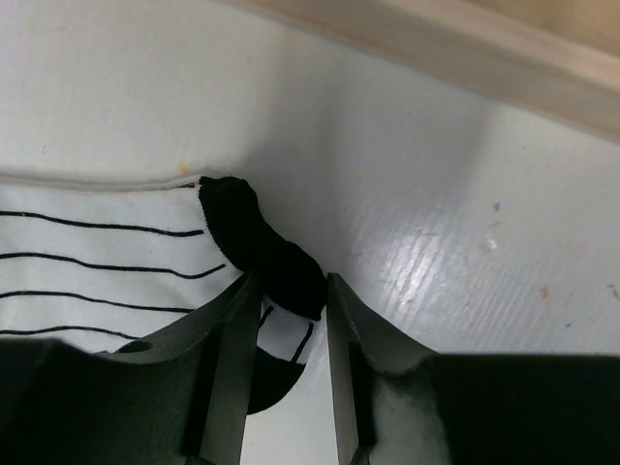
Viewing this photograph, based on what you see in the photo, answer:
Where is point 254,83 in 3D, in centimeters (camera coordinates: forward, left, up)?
(13.3, 1.9, 5.3)

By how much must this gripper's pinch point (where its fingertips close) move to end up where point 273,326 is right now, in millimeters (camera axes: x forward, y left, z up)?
(4, 8, -19)

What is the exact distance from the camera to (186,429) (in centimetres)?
6.7

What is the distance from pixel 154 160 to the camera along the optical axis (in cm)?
14.1

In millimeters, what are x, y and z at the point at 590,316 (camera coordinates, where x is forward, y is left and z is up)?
(150, -113, -33)

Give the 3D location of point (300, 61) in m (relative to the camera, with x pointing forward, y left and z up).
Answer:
(0.130, 0.003, 0.060)

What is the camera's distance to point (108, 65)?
0.133 meters

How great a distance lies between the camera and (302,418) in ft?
0.553

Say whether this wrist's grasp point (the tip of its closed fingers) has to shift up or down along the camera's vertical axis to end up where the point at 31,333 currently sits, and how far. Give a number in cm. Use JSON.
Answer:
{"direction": "down", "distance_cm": 2.4}

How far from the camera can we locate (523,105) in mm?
129

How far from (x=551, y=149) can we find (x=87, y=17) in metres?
0.169

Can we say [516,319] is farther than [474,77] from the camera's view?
Yes

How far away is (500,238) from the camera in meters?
0.143

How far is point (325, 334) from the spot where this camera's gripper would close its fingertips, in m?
0.028

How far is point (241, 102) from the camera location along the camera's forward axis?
134 millimetres

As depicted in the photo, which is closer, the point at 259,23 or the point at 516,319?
the point at 259,23

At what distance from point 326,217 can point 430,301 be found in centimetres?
5.4

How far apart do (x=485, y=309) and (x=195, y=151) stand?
0.422 ft

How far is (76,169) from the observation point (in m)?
0.143

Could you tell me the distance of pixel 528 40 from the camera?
83 millimetres

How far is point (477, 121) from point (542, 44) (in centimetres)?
5.0

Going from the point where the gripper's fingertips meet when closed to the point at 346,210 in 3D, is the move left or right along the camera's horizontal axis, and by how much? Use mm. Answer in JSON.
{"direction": "right", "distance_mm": 20}

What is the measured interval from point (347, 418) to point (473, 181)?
9.9cm

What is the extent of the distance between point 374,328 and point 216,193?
0.078 metres

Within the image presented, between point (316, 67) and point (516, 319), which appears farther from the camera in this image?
point (516, 319)
